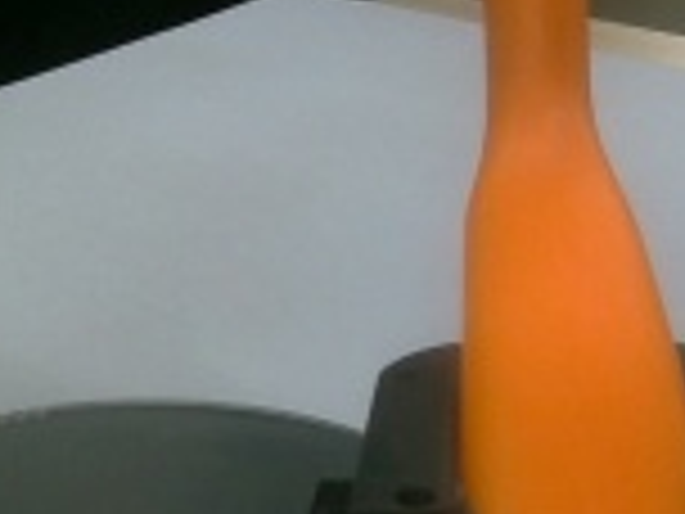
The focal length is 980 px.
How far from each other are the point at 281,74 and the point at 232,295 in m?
0.196

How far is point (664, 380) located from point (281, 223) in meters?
0.253

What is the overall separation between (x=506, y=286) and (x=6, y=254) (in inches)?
10.23

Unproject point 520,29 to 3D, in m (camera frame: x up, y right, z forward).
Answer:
(0.037, 0.030, 0.163)

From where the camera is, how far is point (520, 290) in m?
0.111

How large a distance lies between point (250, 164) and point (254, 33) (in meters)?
0.164

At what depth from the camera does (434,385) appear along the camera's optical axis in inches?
4.17

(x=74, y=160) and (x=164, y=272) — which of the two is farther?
(x=74, y=160)

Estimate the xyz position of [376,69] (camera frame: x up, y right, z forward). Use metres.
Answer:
(0.084, 0.017, 0.462)

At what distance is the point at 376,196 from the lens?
34.8 centimetres

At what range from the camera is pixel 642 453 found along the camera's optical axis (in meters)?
0.083

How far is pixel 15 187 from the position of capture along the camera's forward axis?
0.388 metres

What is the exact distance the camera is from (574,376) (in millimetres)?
92

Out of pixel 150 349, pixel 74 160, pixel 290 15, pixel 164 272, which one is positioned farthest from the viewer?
pixel 290 15

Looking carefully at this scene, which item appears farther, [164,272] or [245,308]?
[164,272]

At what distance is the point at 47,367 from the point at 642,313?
0.682 ft

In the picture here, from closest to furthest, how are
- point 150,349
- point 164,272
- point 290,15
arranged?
point 150,349
point 164,272
point 290,15

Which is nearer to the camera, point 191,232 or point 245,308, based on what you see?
point 245,308

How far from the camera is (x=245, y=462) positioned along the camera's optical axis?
20.7 centimetres

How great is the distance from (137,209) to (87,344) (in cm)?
8.4

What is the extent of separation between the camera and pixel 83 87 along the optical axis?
479 mm

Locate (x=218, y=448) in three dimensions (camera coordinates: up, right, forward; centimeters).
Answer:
(-4.0, -2.5, 20.7)

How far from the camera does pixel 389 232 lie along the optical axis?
324mm
